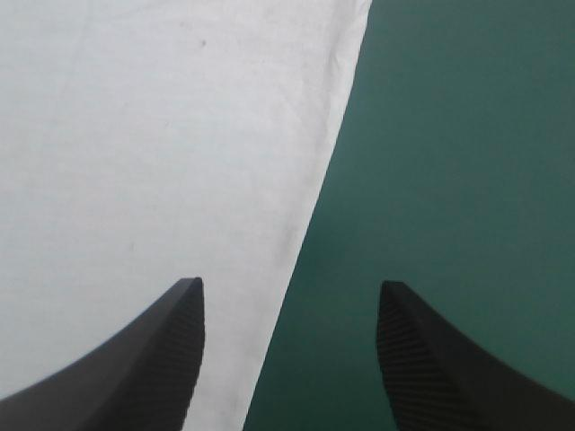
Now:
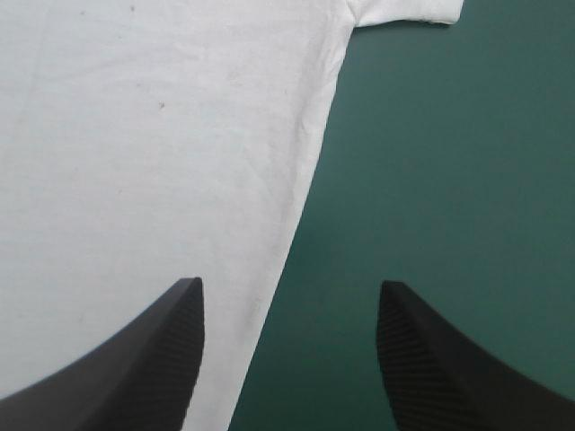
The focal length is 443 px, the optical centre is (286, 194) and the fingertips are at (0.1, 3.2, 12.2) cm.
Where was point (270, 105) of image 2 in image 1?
[304, 40]
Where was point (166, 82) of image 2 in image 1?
[208, 20]
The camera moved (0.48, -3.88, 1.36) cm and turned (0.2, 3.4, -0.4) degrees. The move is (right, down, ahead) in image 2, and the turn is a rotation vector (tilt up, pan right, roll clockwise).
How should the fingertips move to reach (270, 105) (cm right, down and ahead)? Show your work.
In image 1: (304, 40)
Lens distortion: small
Without the rotation = (304, 40) rotated by (-0.2, -3.4, 0.4) degrees = (279, 42)
Shift in y = 42 − 105 = -63 px
Pixels from centre = 42 − 194 = -152 px
Depth = (focal length × move down − pixels from centre × move ahead) ÷ shift = (443 × (-3.88) − (-152) × 1.36) ÷ (-63) = (-1718.84 − (-206.72)) ÷ (-63) = -1512.12 ÷ (-63) = 24.0 cm
Right of the camera = (x − centre x) × depth ÷ focal length = (270 − 286) × 24.0 ÷ 443 = -0.9 cm
Down from the camera = (y − centre y) × depth ÷ focal length = (105 − 194) × 24.0 ÷ 443 = -4.8 cm
Offset = (right, down, depth) − fingertips = (-0.9, -4.8, 24.0) − (0.1, 3.2, 12.2) = (-1.0, -8.0, 11.8) cm
Would the fingertips close on that exact spot? no
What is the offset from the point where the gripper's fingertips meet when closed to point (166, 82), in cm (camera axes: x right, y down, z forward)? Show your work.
In image 1: (208, 20)
Lens distortion: small
Without the rotation = (208, 20) rotated by (-0.2, -3.4, 0.4) degrees = (182, 19)
Shift in y = 19 − 82 = -63 px
Pixels from centre = 19 − 194 = -175 px
Depth = (focal length × move down − pixels from centre × move ahead) ÷ shift = (443 × (-3.88) − (-175) × 1.36) ÷ (-63) = (-1718.84 − (-238)) ÷ (-63) = -1480.84 ÷ (-63) = 23.5 cm
Right of the camera = (x − centre x) × depth ÷ focal length = (166 − 286) × 23.5 ÷ 443 = -6.4 cm
Down from the camera = (y − centre y) × depth ÷ focal length = (82 − 194) × 23.5 ÷ 443 = -5.9 cm
Offset = (right, down, depth) − fingertips = (-6.4, -5.9, 23.5) − (0.1, 3.2, 12.2) = (-6.5, -9.1, 11.3) cm
Would the fingertips close on that exact spot? no
